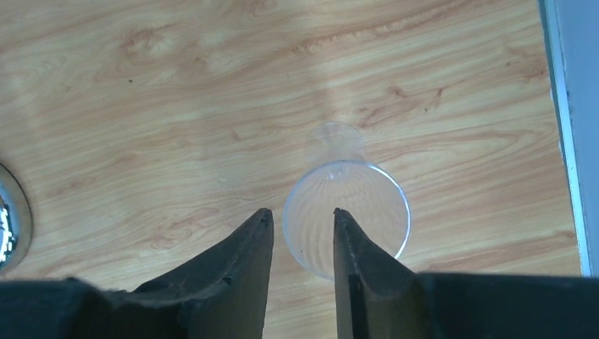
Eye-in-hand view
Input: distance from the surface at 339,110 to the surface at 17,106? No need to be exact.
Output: 32 centimetres
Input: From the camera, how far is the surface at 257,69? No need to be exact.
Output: 34 centimetres
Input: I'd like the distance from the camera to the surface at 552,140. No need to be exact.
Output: 34 centimetres
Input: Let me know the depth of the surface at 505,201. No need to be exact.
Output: 35 centimetres
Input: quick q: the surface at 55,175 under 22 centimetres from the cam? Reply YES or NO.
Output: NO
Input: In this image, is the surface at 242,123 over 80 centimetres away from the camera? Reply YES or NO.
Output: NO
